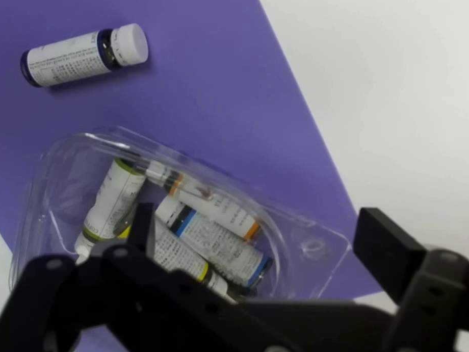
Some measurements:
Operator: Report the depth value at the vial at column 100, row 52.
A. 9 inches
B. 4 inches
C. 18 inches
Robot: A
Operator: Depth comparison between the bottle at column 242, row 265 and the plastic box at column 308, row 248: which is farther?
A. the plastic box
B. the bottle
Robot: B
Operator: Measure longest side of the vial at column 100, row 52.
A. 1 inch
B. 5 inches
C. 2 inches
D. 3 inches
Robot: D
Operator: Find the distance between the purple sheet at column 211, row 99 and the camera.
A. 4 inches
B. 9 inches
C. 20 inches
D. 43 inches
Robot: B
